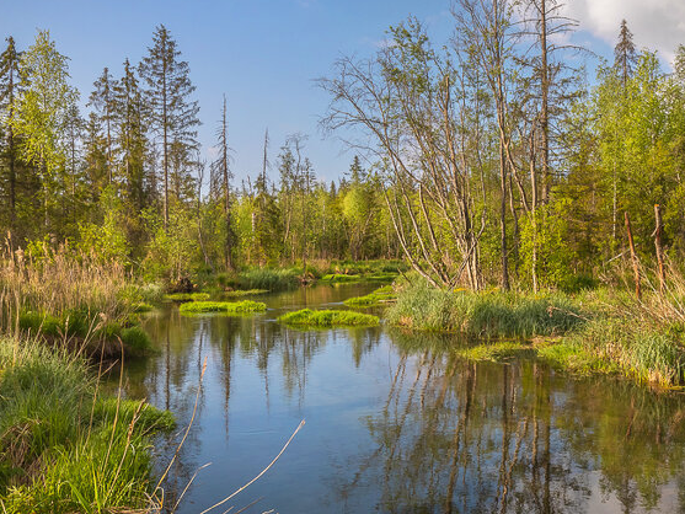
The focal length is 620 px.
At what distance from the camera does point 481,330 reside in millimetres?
16050

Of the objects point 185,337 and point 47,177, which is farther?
point 47,177

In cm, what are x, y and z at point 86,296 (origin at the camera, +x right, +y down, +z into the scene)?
(-541, 90, 1552)

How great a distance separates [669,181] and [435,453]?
22.8 m

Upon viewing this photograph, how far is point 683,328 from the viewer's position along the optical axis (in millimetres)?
9924

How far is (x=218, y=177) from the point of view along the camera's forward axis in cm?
5370

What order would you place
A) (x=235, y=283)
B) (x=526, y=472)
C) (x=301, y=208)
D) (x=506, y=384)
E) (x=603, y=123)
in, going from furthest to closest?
(x=301, y=208)
(x=235, y=283)
(x=603, y=123)
(x=506, y=384)
(x=526, y=472)

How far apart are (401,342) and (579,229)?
376 inches

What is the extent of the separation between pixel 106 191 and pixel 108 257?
29.2 ft

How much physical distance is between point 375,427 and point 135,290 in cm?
1767

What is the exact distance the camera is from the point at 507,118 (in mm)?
20138

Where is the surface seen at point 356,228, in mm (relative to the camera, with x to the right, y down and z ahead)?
(1679, -2541, 56041)

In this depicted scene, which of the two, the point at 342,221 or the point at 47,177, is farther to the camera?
the point at 342,221

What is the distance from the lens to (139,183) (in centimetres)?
4005

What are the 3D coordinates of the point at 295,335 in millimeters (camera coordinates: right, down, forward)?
(-1071, 2115, 17512)

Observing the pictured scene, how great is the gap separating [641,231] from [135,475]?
74.3ft

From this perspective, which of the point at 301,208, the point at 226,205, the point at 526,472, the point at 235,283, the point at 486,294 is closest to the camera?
the point at 526,472

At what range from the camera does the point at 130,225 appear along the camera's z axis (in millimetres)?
35944

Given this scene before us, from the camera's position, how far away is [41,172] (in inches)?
1214

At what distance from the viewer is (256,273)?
1426 inches

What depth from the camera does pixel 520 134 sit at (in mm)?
20585

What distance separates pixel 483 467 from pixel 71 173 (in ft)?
104

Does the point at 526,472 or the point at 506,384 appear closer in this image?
the point at 526,472
